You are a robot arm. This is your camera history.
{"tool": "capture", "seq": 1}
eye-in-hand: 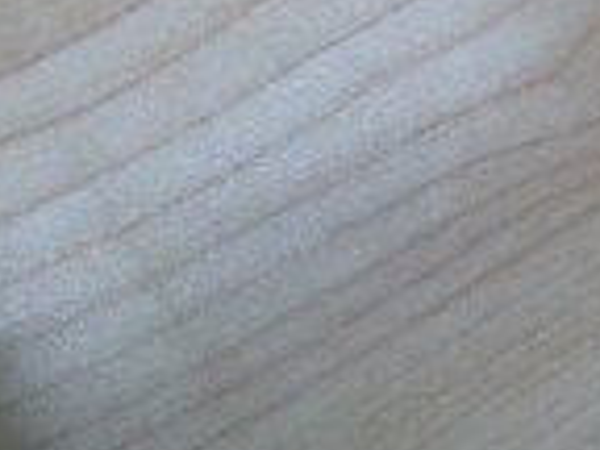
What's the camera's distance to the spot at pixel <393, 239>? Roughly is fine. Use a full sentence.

Judging by eye, the spot at pixel <393, 239> is 4 inches from the camera.

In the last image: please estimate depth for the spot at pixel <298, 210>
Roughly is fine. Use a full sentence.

In camera coordinates, the spot at pixel <298, 210> has a depth of 4 inches.

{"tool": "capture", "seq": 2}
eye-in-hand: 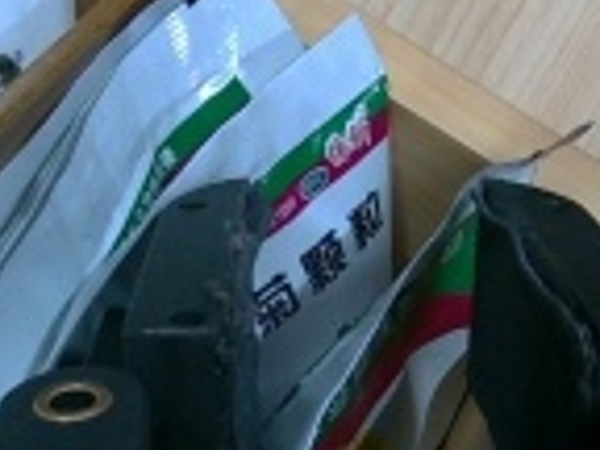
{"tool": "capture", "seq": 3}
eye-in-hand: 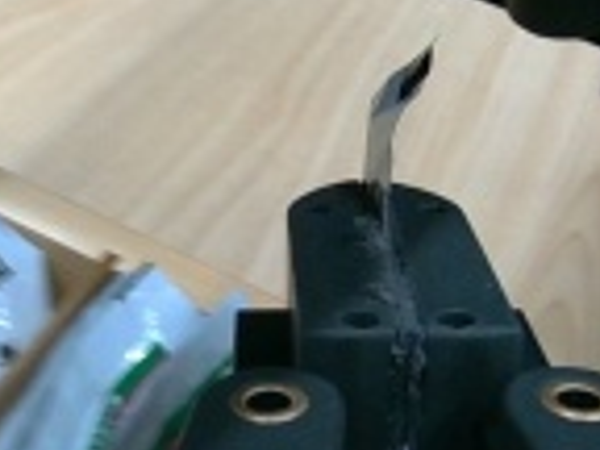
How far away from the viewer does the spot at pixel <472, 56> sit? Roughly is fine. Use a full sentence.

The spot at pixel <472, 56> lies at roughly 16 inches from the camera.

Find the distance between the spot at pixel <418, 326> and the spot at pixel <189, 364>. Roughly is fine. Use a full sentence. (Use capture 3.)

Between the spot at pixel <418, 326> and the spot at pixel <189, 364>, the distance is 3 inches.

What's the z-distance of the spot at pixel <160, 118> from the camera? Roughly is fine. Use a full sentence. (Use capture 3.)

The spot at pixel <160, 118> appears at a camera distance of 13 inches.

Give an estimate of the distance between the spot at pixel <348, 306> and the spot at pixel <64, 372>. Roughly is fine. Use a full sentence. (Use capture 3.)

distance from the spot at pixel <348, 306> to the spot at pixel <64, 372> is roughly 3 inches

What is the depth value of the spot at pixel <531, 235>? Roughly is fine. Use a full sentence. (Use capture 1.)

Along the camera's viewing axis, the spot at pixel <531, 235> is 4 inches out.

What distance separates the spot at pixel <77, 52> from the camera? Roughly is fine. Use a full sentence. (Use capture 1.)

The estimated depth of the spot at pixel <77, 52> from the camera is 5 inches.

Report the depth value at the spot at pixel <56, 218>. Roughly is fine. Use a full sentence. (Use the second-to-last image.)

The spot at pixel <56, 218> appears at a camera distance of 4 inches.

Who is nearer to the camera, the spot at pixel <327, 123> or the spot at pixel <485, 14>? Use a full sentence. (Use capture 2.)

The spot at pixel <327, 123> and the spot at pixel <485, 14> differ in depth, and the closer of them is the spot at pixel <327, 123>.

